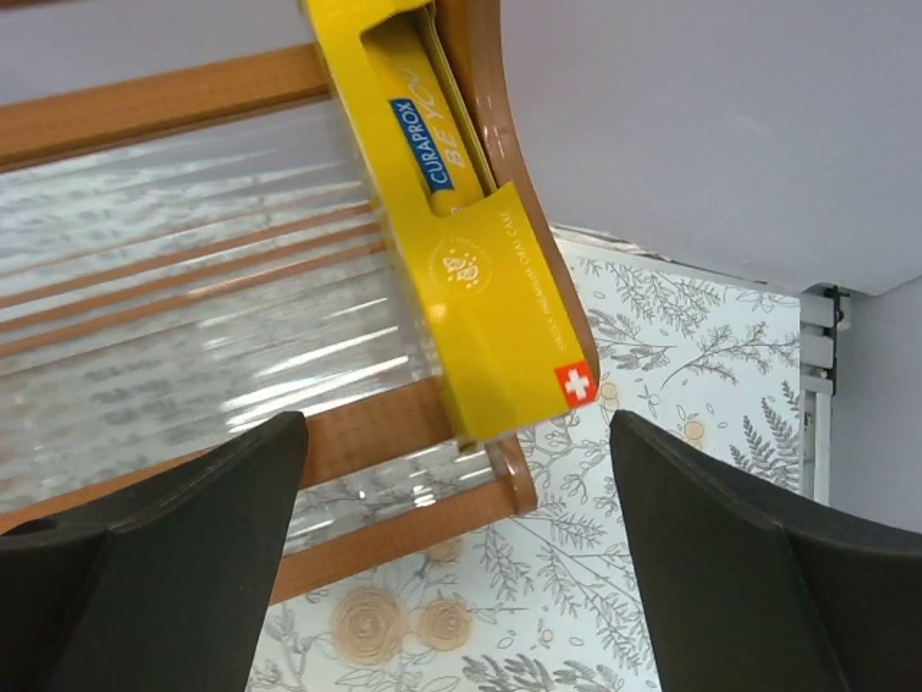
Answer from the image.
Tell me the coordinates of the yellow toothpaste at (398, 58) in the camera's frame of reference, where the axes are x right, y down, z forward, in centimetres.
(-1.9, -8.7, 16.7)
